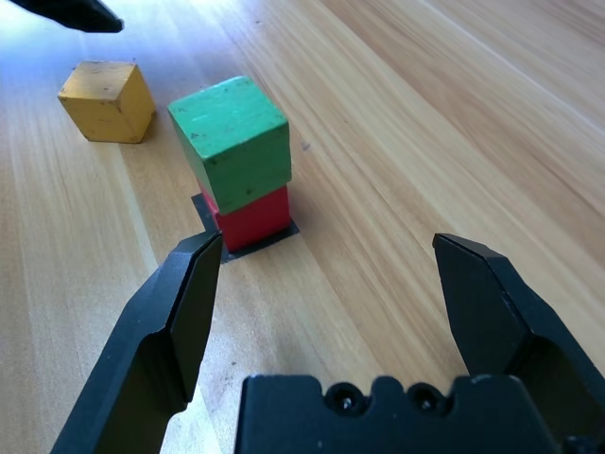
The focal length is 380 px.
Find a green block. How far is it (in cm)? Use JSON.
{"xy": [233, 132], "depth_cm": 15.2}
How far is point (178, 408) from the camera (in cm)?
9.3
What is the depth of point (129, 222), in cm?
22.6
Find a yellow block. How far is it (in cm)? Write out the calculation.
Position in the image: (106, 96)
Opposite edges: (105, 141), (108, 63)
Apparent size = sqrt((108 - 105)**2 + (141 - 63)**2) = 78 px
True size ~ 5.2 cm
Distance from the camera = focal length * true size / apparent size = 380 * 5.2 / 78 = 25.3 cm
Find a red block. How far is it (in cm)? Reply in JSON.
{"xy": [266, 217], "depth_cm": 20.1}
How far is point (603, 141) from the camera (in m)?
0.254
